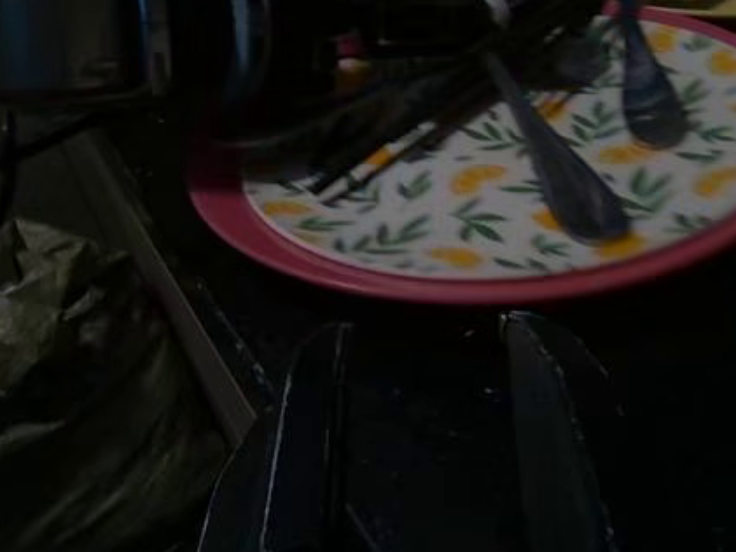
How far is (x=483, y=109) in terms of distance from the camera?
0.263 metres

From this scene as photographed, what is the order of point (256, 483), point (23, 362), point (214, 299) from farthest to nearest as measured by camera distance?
point (23, 362), point (214, 299), point (256, 483)

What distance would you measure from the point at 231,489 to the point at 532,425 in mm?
39

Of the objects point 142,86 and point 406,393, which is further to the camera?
point 142,86

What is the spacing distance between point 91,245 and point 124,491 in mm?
358

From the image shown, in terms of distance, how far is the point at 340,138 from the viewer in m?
0.259

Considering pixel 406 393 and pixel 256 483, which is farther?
pixel 406 393

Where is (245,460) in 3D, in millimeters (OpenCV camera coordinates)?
(-14, 20, 79)

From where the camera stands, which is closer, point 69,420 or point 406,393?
point 406,393

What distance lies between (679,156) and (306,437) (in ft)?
0.606

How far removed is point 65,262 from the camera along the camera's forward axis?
0.984 m

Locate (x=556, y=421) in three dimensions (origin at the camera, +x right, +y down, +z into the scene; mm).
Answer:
(22, 17, 82)

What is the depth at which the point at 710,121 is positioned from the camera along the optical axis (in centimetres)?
22.9

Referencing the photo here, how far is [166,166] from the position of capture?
0.284 metres

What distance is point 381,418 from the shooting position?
0.558 feet

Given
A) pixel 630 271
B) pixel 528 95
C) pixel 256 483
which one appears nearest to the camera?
pixel 256 483

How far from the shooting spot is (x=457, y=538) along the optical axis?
14.4 cm

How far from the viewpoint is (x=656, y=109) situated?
0.775ft

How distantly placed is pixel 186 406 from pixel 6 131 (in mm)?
896

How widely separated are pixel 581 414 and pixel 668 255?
11.8 cm

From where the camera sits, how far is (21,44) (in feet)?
0.660

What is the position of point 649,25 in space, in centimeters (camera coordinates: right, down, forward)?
(11.6, -10.3, 28.0)

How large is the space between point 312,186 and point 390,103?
0.053m
